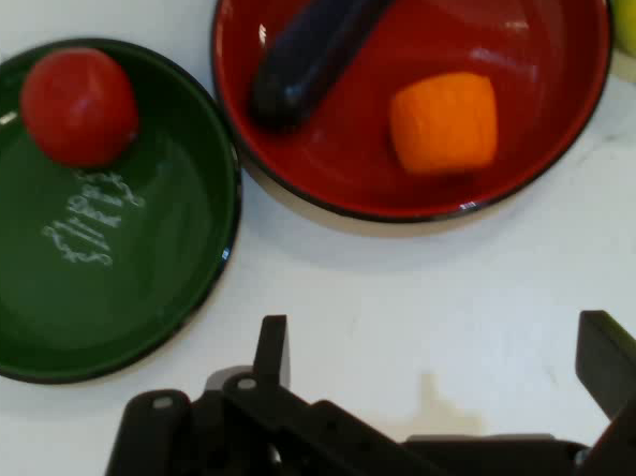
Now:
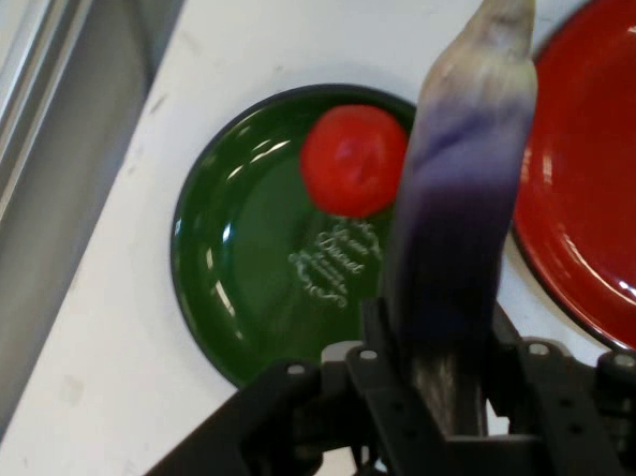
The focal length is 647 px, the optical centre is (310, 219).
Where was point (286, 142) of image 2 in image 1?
[14, 114]
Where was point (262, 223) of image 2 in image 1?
[7, 206]
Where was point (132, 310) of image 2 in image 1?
out of view
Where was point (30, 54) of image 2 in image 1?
out of view
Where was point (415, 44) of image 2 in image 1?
[126, 4]
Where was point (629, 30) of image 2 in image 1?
out of view
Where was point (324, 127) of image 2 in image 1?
[33, 72]
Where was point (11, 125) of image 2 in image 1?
out of view
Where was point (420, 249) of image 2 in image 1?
moved
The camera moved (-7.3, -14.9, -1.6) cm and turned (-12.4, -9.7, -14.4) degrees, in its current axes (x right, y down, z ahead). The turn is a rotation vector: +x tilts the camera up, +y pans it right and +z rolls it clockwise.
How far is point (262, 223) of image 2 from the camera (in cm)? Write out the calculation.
Match in image 1: (7, 206)
Lens distortion: small
Corrected for the turn = (7, 206) rotated by (12.4, 9.7, 14.4) degrees = (152, 8)
Parallax in y = 8 - 223 = -215 px
Pixels from centre = 8 - 219 = -211 px
Depth = (focal length * move down - pixels from centre * move ahead) / parallax = (647 * (-14.9) - (-211) * (-1.6)) / (-215) = (-9640.3 - 337.6) / (-215) = -9977.9 / (-215) = 46.4 cm
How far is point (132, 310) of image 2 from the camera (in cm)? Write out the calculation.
Match in image 1: out of view, so can't triangulate
Depth by eye: about 49.2 cm
